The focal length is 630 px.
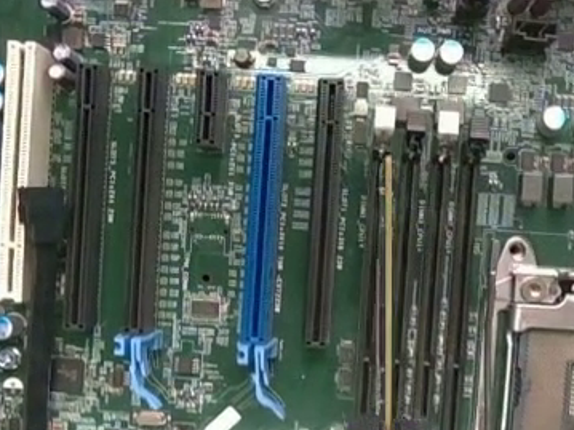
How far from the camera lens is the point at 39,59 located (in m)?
0.22

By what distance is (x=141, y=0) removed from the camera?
0.23m

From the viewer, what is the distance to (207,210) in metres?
0.22

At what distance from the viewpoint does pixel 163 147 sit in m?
0.23

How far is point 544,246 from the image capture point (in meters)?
0.21

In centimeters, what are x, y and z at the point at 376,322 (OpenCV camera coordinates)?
(3.1, 3.7, 21.4)

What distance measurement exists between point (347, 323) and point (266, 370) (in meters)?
0.03

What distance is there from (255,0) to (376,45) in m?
0.04

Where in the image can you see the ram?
(387, 288)

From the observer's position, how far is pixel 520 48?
0.21 metres

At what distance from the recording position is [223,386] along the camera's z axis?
8.72 inches

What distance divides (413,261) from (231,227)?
0.06 metres

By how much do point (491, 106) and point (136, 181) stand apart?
123mm

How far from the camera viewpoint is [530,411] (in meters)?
0.21

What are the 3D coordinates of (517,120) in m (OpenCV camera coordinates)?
(0.080, -0.033, 0.212)
